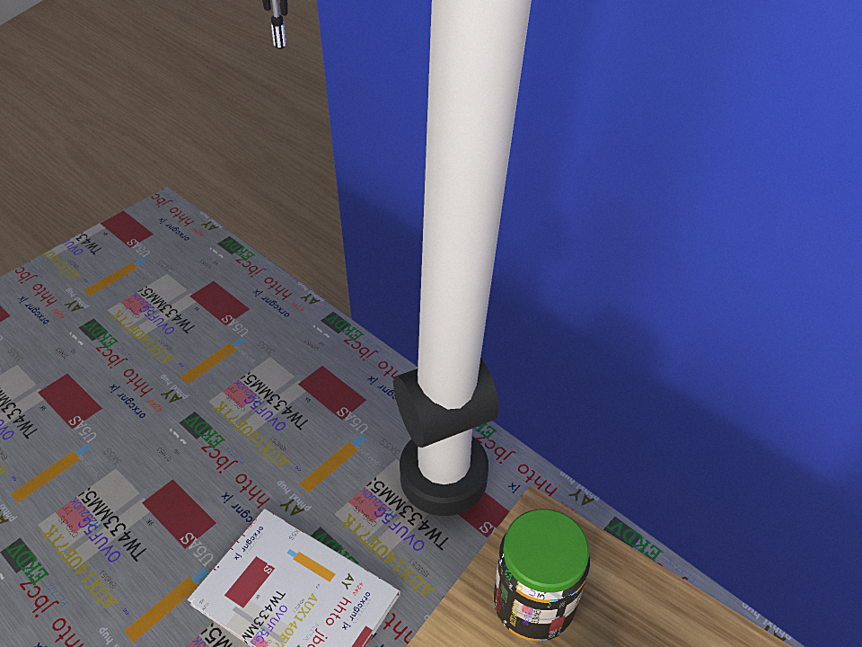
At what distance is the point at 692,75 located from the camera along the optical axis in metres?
0.914

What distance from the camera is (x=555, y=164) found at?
114.2 cm

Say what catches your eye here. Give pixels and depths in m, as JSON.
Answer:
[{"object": "jar", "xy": [540, 574], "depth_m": 0.696}]

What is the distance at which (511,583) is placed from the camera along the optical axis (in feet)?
2.336

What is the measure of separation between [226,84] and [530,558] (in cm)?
241.1

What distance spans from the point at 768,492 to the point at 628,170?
54.5 cm

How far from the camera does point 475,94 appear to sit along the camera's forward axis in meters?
0.478

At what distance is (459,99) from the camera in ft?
1.583

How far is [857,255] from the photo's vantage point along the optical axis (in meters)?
0.896

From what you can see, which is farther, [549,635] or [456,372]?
[549,635]

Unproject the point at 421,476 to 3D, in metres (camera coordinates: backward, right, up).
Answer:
(-0.862, -0.010, -0.165)

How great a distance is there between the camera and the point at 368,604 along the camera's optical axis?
790 mm

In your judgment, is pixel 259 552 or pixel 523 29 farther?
pixel 259 552

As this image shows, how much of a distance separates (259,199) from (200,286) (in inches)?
49.54

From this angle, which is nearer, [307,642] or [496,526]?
[307,642]

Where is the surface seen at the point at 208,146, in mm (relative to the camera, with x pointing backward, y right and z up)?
(-2497, -693, 553)

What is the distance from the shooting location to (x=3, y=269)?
2.121m

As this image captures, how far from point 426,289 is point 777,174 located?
1.642 ft
